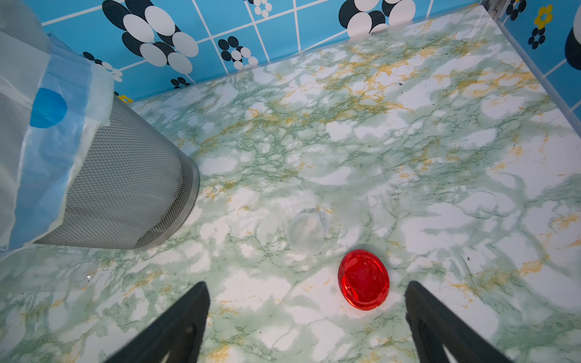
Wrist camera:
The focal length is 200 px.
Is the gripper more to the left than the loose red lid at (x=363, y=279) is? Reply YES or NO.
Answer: YES
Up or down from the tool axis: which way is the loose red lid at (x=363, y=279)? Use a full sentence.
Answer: In the gripper frame, the vertical direction toward the loose red lid at (x=363, y=279) is down.
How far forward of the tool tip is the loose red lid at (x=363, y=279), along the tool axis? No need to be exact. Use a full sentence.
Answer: To be level with the loose red lid at (x=363, y=279), the gripper must still advance 11 centimeters.
